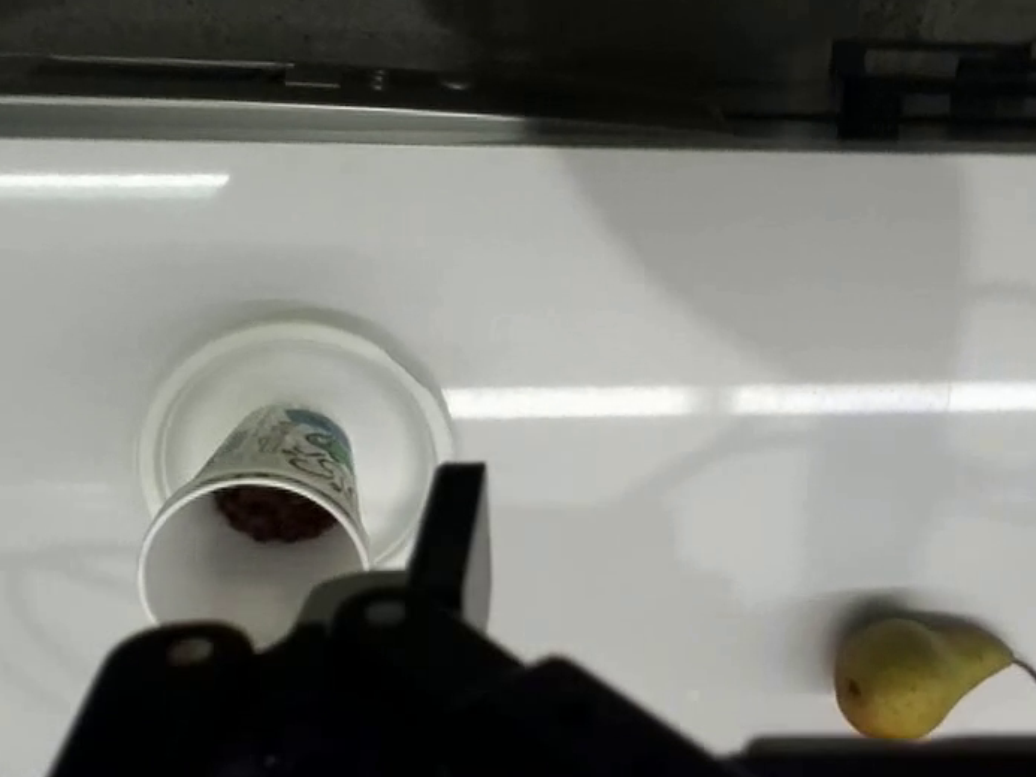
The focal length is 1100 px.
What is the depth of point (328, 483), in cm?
44.8
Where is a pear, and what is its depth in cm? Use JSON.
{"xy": [914, 664], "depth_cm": 57.6}
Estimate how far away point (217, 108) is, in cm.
50.5
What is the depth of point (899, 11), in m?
1.411
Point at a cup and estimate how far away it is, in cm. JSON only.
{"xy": [256, 534], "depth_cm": 52.2}
